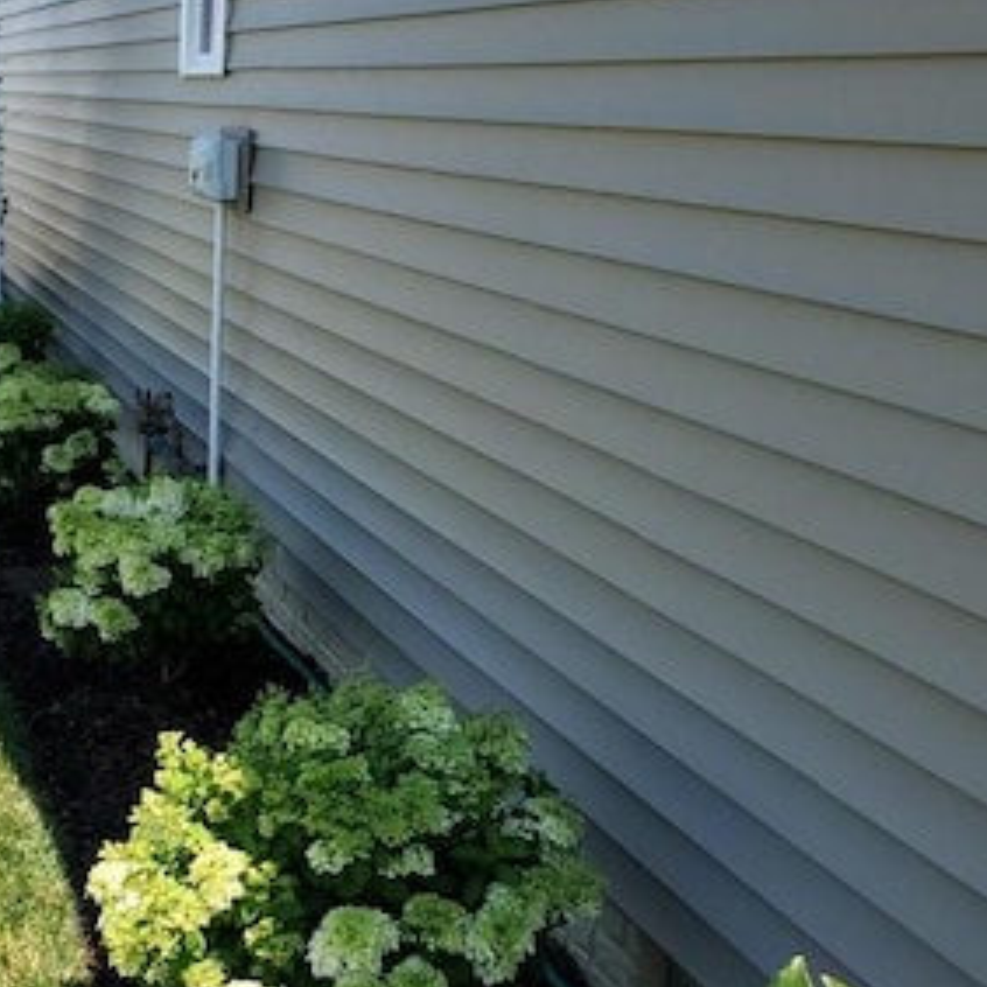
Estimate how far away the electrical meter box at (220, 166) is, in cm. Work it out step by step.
Edges: (220, 128), (220, 204)
Physical size ≈ 26.7 cm
Size in pixels = 204 - 128 = 76 px
Focal length ≈ 1550 px
Distance = focal length · physical size / size in pixels = 1550 · 26.7 / 76 = 544.5 cm
